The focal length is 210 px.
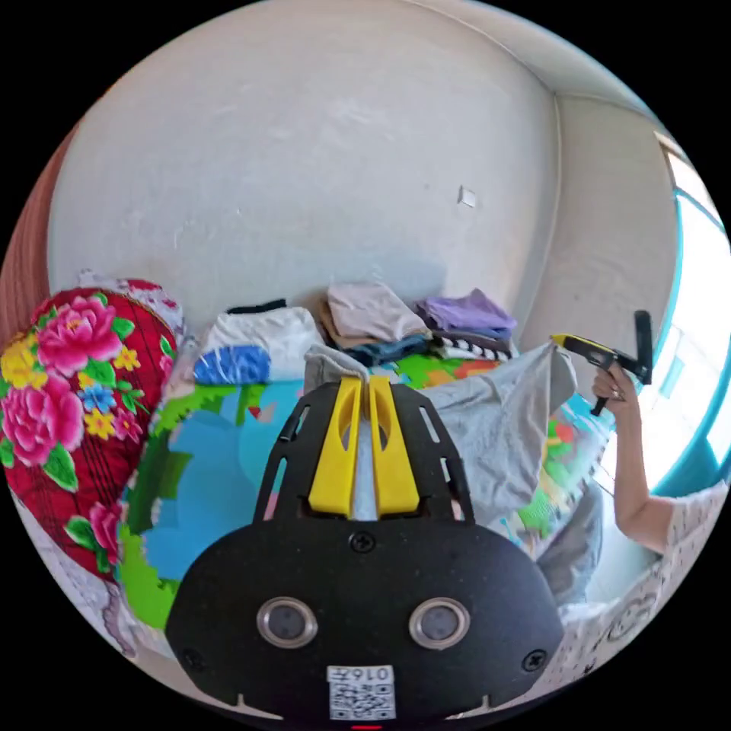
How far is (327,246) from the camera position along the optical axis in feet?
2.744

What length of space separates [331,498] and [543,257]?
2.300 metres

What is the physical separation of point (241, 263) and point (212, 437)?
0.705 metres

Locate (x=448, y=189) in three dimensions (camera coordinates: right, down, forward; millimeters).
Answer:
(432, -982, 862)

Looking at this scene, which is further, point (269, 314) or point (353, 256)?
point (353, 256)

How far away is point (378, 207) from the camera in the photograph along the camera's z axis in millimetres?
816

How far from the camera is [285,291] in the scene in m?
0.871

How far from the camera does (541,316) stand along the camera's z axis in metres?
1.502

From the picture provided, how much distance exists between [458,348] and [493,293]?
3.092 ft

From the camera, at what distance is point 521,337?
5.662 feet

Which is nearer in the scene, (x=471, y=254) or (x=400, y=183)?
(x=400, y=183)

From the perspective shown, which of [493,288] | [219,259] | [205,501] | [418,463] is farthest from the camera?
[493,288]

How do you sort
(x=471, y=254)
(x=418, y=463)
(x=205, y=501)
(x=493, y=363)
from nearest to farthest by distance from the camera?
(x=418, y=463) < (x=205, y=501) < (x=493, y=363) < (x=471, y=254)

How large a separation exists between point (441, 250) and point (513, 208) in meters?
0.792

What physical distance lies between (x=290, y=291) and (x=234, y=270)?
26.4 cm

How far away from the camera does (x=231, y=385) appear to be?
54.2cm

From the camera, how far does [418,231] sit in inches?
37.35

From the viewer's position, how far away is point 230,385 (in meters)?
0.541

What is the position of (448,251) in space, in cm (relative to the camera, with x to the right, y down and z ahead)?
(46.2, -69.5, 107.6)

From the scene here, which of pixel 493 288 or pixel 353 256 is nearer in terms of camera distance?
pixel 353 256

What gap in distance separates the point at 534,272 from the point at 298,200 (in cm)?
195.6

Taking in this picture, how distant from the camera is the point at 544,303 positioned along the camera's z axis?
145.5cm

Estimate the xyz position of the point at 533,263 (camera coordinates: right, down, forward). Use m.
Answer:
(1.446, -0.951, 1.410)
